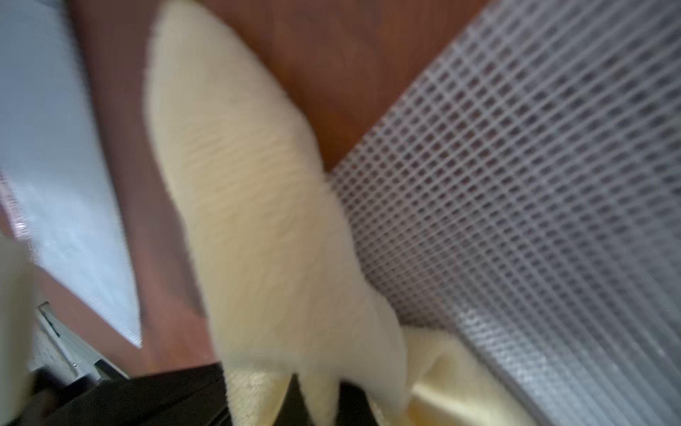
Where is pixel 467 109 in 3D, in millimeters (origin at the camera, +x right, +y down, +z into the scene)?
(32, -22, 56)

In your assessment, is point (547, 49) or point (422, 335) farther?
point (422, 335)

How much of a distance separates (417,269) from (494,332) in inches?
1.18

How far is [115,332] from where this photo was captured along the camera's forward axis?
0.879 ft

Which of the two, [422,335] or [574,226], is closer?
[574,226]

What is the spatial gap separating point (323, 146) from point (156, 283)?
16.7 centimetres

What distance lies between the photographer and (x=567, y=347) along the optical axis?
2.68 inches

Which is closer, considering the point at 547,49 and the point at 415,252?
the point at 547,49

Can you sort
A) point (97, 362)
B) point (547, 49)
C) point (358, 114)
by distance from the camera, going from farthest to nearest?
point (97, 362), point (358, 114), point (547, 49)

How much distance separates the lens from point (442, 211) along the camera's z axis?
68 mm

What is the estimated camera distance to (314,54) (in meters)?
0.066

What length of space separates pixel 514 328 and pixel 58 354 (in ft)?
2.713

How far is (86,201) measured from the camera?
0.161 meters

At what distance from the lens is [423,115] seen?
60 millimetres

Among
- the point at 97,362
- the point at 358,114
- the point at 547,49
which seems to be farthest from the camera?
the point at 97,362

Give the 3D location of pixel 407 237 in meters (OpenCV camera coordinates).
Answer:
(0.024, 0.008, 0.076)

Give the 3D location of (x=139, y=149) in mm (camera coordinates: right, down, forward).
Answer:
(-93, -28, 116)

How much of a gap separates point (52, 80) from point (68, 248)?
0.161 metres

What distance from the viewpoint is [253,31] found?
0.232 ft

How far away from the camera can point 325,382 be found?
0.068 meters

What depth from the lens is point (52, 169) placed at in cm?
16.3

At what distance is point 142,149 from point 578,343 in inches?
7.00

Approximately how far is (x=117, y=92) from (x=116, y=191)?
0.060 meters
